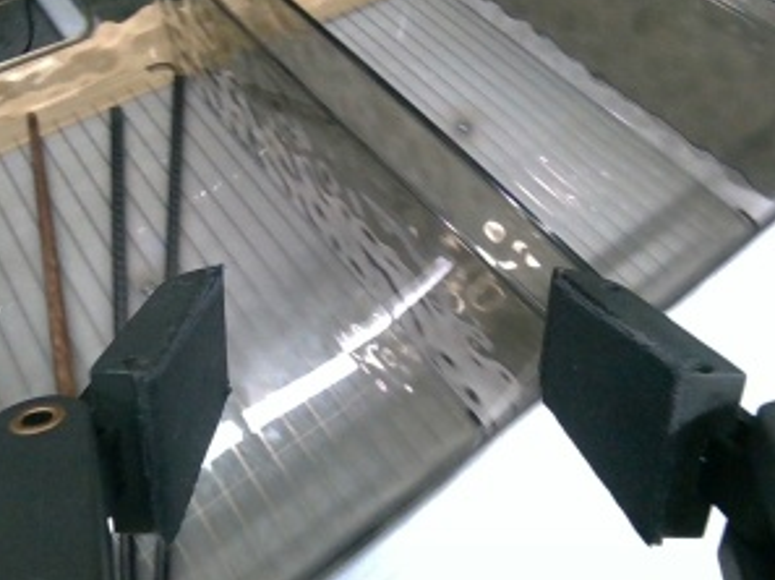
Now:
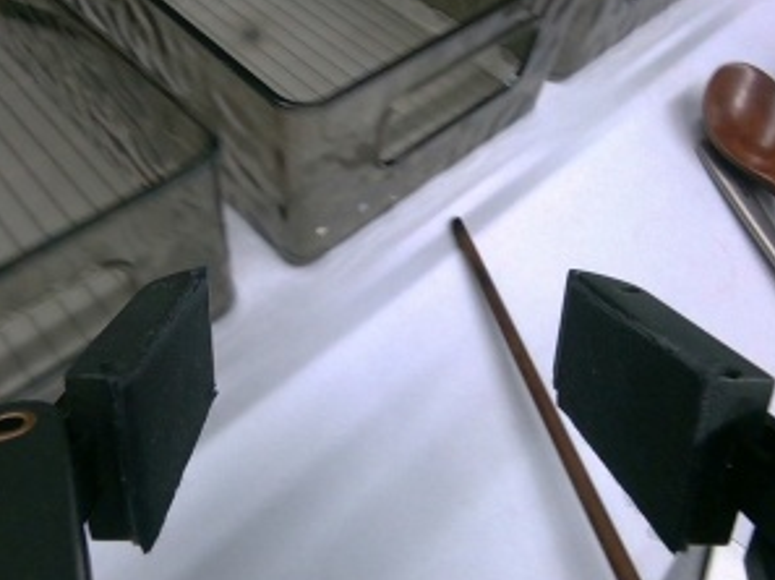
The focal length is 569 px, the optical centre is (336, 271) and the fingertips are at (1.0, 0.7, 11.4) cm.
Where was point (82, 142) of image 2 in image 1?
[315, 241]
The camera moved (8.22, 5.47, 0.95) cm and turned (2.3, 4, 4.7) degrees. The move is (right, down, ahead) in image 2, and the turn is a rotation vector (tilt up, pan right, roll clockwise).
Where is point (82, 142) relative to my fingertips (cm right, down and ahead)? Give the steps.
Match in image 1: (315, 241)
Lens distortion: small
Corrected for the turn = (315, 241) rotated by (-2.3, -4, -4.7) degrees = (274, 267)
Parallax in x = 274 - 82 = 192 px
Pixels from centre = 274 - 336 = -62 px
Depth = (focal length × move right - pixels from centre × move ahead) / parallax = (569 × 8.22 - (-62) × 0.95) / 192 = (4677.18 - (-58.9)) / 192 = 4736.08 / 192 = 24.7 cm
Right of the camera = (x - centre x) × depth / focal length = (82 - 336) × 24.7 / 569 = -11.0 cm
Down from the camera = (y - centre y) × depth / focal length = (142 - 271) × 24.7 / 569 = -5.6 cm
From the fingertips = (right, down, depth) - fingertips = (-11.0, -5.6, 24.7) - (1.0, 0.7, 11.4) = (-12.0, -6.3, 13.3) cm
Between the fingers? no
